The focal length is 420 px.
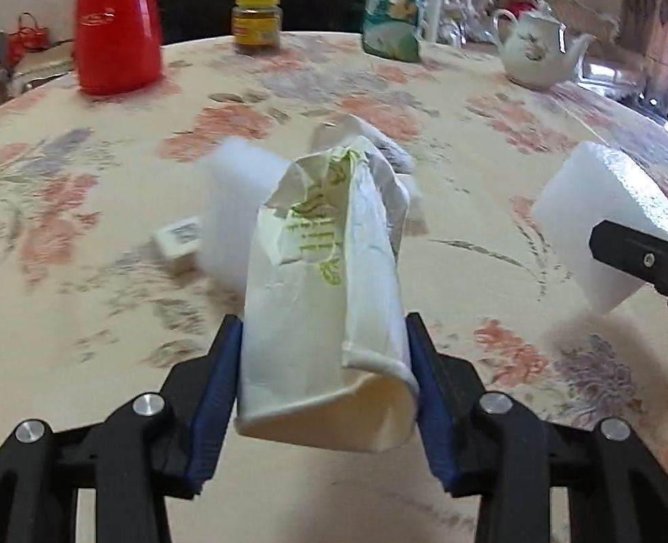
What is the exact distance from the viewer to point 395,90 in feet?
1.807

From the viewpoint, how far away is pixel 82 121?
41.0 cm

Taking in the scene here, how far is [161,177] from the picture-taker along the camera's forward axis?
0.327 m

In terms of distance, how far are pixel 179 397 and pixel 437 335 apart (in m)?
0.170

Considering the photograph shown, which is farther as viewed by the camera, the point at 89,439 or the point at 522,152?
the point at 522,152

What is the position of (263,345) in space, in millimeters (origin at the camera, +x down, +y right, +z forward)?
(19, -18, 104)

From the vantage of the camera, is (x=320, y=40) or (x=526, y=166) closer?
(x=526, y=166)

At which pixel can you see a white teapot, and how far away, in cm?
[535,46], 60.4 cm

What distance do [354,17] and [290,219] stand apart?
2.659 metres

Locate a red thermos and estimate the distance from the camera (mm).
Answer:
(116, 15), 426 mm

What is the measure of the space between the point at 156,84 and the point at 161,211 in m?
0.340

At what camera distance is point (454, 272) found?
0.874ft

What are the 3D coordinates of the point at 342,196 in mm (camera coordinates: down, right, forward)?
(-22, 3, 122)

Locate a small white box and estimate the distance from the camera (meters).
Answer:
(180, 239), 0.244 meters

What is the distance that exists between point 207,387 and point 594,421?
199 mm

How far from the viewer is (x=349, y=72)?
0.605 meters

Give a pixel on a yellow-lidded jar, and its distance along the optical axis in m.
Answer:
(256,22), 0.623 m

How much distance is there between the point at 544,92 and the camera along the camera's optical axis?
2.136 ft

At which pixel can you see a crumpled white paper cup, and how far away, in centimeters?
(326,252), 11.4 centimeters

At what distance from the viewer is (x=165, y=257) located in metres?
0.236

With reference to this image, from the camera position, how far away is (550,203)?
0.191 m
